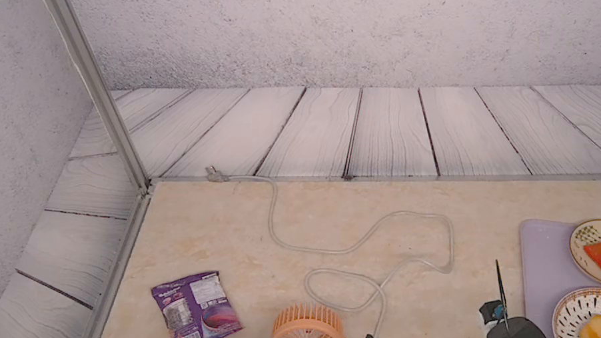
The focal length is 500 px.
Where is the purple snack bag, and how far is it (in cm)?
(198, 309), 97.2 cm
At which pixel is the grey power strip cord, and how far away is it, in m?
(330, 284), 1.042 m
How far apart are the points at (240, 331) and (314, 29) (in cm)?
60.2
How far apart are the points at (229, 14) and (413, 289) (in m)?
0.648
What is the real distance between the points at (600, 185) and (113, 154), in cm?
116.0
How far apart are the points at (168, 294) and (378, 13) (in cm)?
68.3
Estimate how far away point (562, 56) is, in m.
1.022
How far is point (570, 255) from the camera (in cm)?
104.7
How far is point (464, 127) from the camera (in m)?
1.152
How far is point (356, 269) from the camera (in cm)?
106.9
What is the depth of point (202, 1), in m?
0.939
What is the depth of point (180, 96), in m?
1.093
